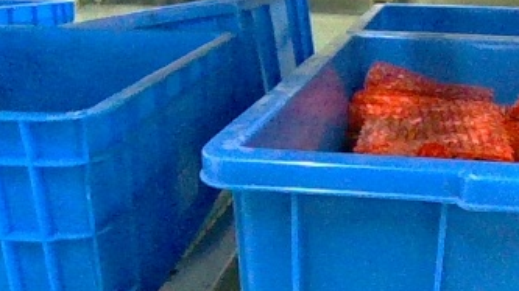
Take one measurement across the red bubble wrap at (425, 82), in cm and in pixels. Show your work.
Actual span ≈ 14.3 cm
Edge pixels: (366, 75), (493, 90)
Span in pixels = √((493 − 366)² + (90 − 75)²) = 128 px
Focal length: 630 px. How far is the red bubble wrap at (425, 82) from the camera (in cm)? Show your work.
Depth = focal length × actual span / span in pixels = 630 × 14.3 / 128 = 70.4 cm
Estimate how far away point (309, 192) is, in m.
0.28
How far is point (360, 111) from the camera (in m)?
0.68
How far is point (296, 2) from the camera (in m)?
1.11
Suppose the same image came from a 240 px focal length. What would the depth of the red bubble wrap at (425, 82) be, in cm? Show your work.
Depth = focal length × actual span / span in pixels = 240 × 14.3 / 128 = 26.8 cm
